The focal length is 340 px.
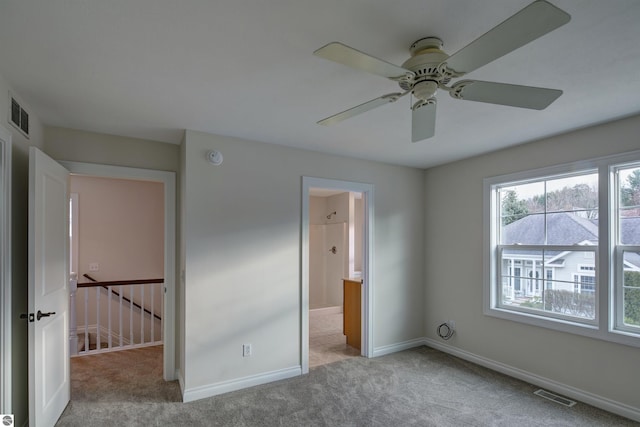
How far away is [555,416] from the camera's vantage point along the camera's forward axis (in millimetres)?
2707

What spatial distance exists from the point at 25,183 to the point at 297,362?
2.83 metres

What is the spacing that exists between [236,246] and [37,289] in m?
1.49

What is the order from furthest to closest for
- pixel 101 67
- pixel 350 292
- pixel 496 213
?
pixel 350 292 → pixel 496 213 → pixel 101 67

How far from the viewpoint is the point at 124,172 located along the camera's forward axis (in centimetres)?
320

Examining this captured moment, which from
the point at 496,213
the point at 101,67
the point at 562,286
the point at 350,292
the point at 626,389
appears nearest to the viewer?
the point at 101,67

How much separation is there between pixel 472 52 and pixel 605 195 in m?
2.43

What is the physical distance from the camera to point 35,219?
2240 mm

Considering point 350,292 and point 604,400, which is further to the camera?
point 350,292

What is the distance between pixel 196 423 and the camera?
2.60 meters

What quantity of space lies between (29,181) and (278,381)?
2.67 metres

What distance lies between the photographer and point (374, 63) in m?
1.42

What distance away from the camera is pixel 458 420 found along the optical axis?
2.64 metres

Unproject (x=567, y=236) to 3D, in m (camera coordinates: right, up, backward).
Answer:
(2.35, -0.22, -3.18)

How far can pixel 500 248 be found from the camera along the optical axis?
3.76m

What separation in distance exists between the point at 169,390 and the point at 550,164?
423 cm

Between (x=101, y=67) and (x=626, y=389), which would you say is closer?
(x=101, y=67)

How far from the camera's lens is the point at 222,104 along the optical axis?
248 centimetres

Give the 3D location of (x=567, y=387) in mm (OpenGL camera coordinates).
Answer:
(2246, -1579, -3043)

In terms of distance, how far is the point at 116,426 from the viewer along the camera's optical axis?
256cm

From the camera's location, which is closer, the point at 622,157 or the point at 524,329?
the point at 622,157

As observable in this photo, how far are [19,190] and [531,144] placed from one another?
4430 mm

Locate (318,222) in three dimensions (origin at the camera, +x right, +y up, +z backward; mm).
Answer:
(-33, -200, -7469)
